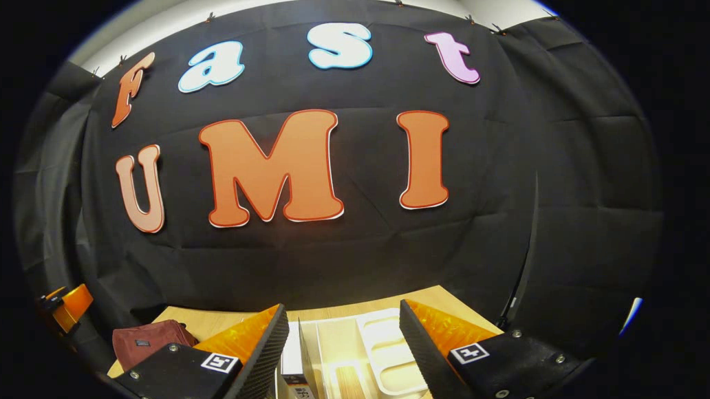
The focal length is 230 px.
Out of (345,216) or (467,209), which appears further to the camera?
(467,209)

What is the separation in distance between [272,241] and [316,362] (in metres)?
0.373

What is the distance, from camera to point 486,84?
0.589m

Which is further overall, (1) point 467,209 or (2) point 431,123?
(1) point 467,209

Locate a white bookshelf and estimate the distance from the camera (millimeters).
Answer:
(373, 362), 274 millimeters

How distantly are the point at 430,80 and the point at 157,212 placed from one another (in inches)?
35.95

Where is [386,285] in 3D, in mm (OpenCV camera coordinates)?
(112, 322, 676)

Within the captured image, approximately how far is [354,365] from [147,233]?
2.415 feet

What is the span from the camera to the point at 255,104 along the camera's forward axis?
1.484ft

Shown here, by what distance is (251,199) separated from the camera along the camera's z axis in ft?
1.619

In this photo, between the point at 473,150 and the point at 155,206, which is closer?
the point at 155,206

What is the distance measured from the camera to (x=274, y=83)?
17.96 inches

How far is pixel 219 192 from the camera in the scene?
1.546 ft

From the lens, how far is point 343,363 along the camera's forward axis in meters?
0.382

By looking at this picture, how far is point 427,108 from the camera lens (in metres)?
0.552

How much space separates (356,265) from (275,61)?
691mm

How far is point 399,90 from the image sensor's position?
52.7 centimetres

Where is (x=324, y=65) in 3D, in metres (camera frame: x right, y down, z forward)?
(-0.069, -0.402, 0.476)
